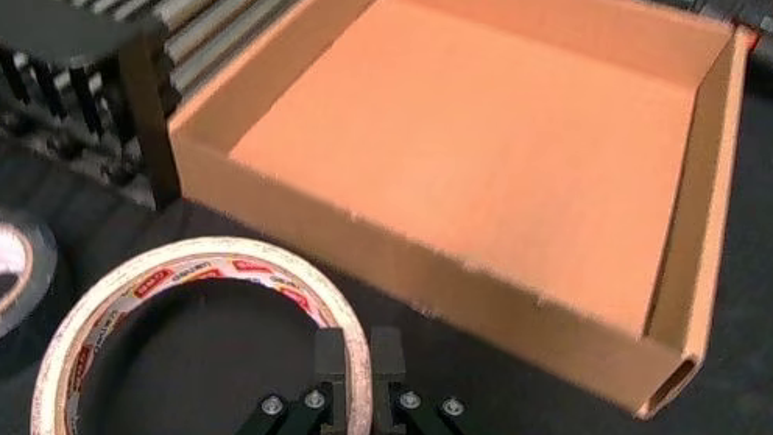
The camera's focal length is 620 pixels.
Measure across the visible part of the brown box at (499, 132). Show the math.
Real size ≈ 20.2 cm
Endpoints: (274, 23), (720, 239)
Size in the image = √((720 - 274)² + (239 - 23)²) = 496 px
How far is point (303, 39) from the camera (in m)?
0.31
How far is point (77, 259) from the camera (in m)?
0.24
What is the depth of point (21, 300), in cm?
20.3
